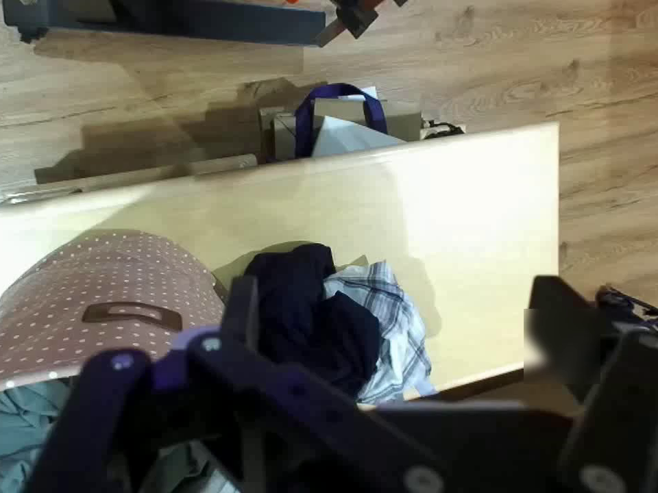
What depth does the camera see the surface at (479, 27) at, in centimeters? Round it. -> 149
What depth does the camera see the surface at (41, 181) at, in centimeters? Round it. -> 118
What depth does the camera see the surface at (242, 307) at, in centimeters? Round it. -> 13
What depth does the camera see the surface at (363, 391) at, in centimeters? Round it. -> 83
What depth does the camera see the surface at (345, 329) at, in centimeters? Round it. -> 76
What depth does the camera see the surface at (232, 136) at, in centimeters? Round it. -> 130
